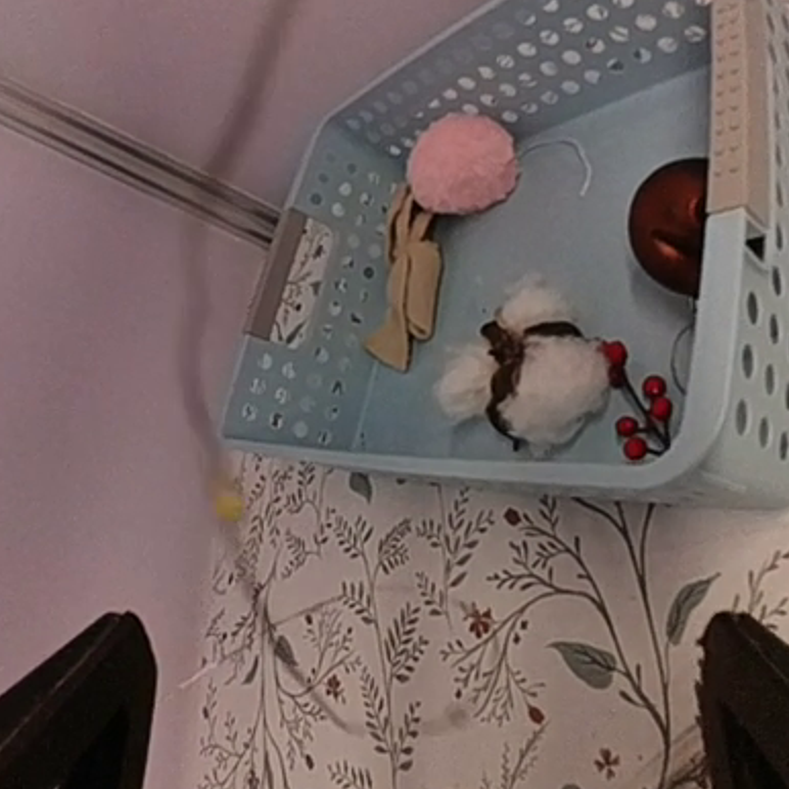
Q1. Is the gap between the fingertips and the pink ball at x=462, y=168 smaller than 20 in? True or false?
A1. True

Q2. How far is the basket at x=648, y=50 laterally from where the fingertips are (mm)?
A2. 101 mm right to line up with the basket at x=648, y=50.

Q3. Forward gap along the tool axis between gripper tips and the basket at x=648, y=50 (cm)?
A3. About 25.0 cm.

